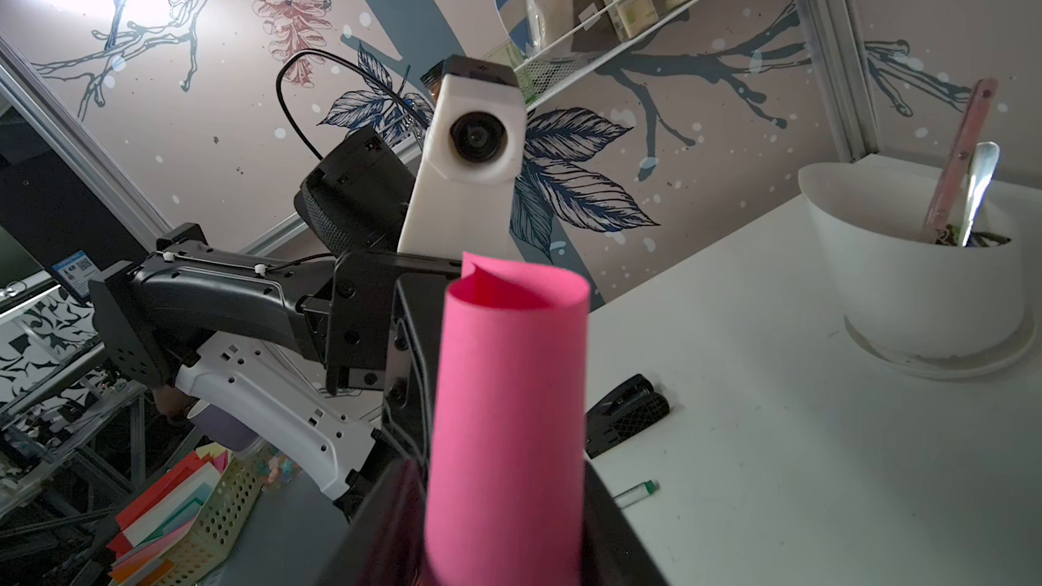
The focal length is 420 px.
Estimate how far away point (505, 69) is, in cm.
15.0
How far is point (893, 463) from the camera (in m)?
0.324
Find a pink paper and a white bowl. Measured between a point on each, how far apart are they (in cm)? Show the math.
Pink paper: pixel (505, 466), depth: about 6.8 cm
White bowl: pixel (933, 300), depth: about 31.0 cm
Difference across the image: about 32.9 cm
Depth difference = 31.0 - 6.8 = 24.2 cm
Distance = sqrt(difference across the image^2 + depth difference^2) = sqrt(32.9^2 + 24.2^2) = 40.8 cm
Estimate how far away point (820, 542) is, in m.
0.311
